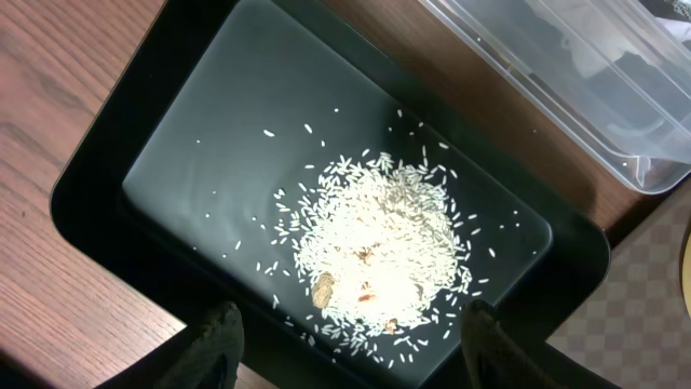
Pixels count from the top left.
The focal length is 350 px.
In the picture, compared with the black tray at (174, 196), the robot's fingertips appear lower.
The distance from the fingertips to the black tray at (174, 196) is 17.8 cm.
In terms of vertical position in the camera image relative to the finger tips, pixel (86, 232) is further up.
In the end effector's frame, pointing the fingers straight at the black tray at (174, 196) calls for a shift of 11.3 cm left and 2.9 cm down.
